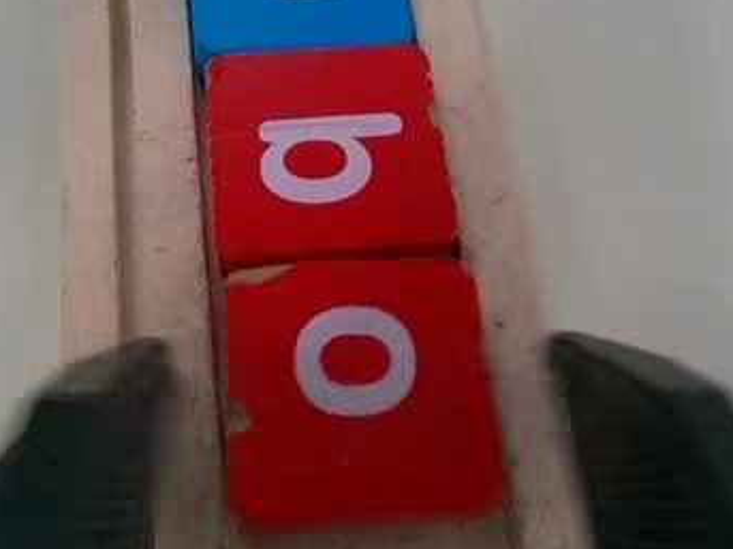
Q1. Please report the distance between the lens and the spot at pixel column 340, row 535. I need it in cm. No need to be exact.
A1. about 10 centimetres

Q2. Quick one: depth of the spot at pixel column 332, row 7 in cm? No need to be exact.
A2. about 12 centimetres

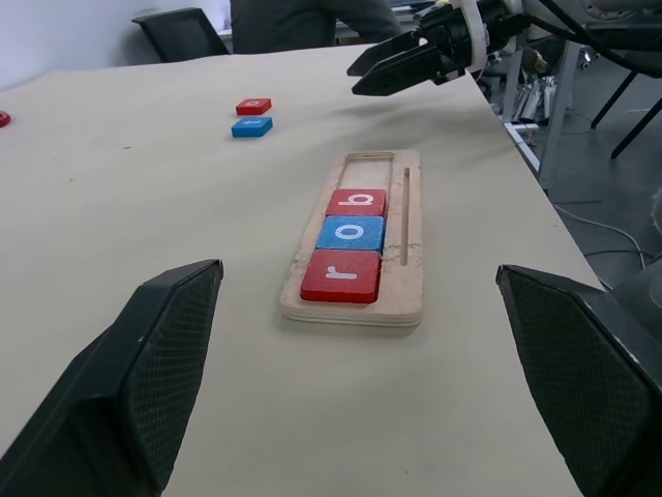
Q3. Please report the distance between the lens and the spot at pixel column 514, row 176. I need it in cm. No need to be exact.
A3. about 26 centimetres

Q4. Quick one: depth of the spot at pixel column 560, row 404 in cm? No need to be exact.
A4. about 7 centimetres

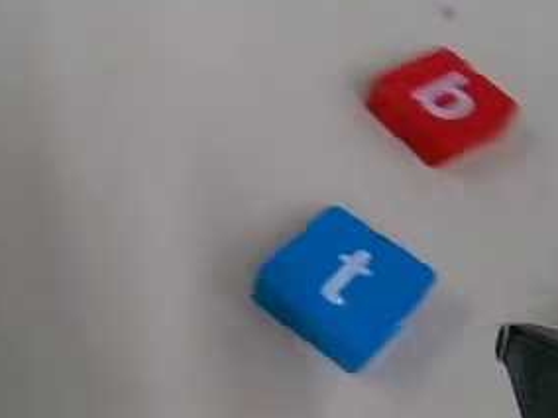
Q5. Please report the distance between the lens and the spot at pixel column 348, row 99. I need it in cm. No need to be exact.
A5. about 23 centimetres

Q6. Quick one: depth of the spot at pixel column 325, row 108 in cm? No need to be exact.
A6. about 23 centimetres

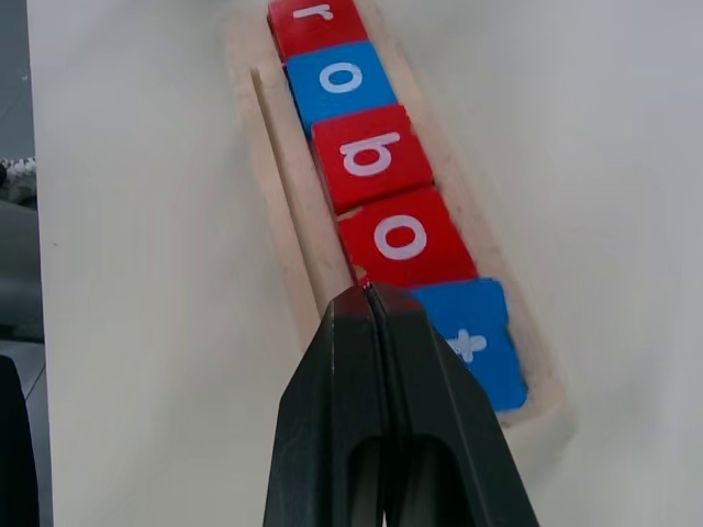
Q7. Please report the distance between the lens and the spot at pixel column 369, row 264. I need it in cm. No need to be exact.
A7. about 12 centimetres

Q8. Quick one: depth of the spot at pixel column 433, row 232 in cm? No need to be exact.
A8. about 12 centimetres

